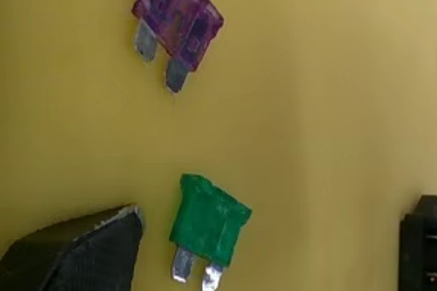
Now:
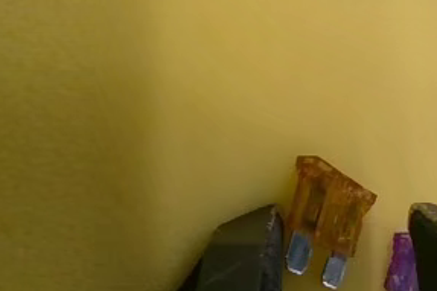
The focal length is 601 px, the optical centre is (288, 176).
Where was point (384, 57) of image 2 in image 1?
out of view
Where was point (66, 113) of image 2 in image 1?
out of view
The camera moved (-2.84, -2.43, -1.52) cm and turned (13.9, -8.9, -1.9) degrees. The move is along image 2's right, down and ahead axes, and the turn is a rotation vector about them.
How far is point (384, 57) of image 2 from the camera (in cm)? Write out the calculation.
In image 1: out of view, so can't triangulate
Depth: about 13.2 cm
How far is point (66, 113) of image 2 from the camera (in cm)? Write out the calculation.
In image 1: out of view, so can't triangulate
Depth: about 6.6 cm
